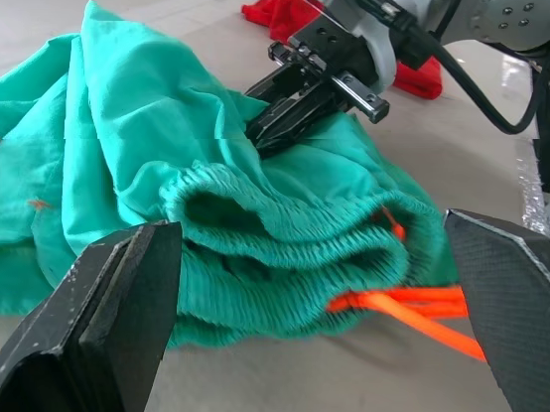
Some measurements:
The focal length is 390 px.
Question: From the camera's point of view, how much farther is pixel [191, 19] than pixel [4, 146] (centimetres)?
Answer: 19.7 cm

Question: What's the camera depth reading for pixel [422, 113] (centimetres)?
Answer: 36.4 cm

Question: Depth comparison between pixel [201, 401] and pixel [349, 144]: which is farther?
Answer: Pixel [349, 144]

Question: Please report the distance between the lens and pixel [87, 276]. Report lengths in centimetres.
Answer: 6.7 cm

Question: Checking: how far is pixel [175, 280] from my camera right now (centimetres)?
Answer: 9.1 cm

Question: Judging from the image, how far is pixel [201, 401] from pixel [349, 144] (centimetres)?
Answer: 14.3 cm

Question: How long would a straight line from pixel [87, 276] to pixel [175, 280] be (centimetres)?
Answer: 2.6 cm

